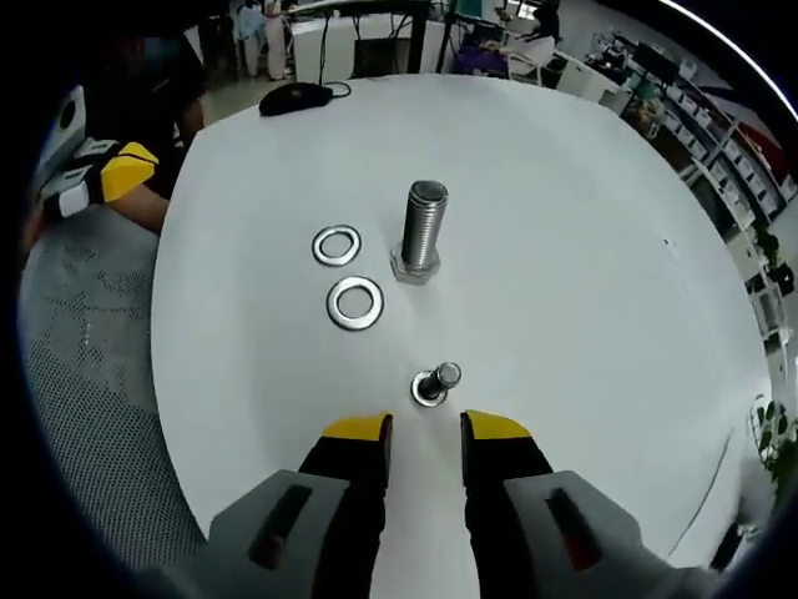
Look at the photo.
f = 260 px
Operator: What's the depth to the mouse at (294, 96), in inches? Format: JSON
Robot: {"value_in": 10.2}
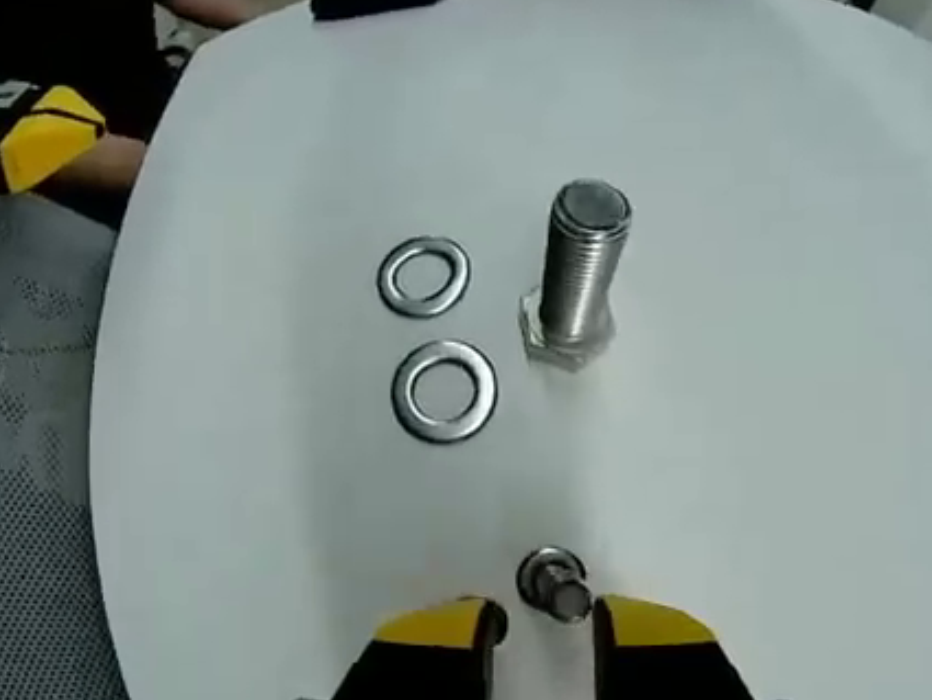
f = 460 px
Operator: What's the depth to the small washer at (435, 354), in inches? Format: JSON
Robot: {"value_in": 6.3}
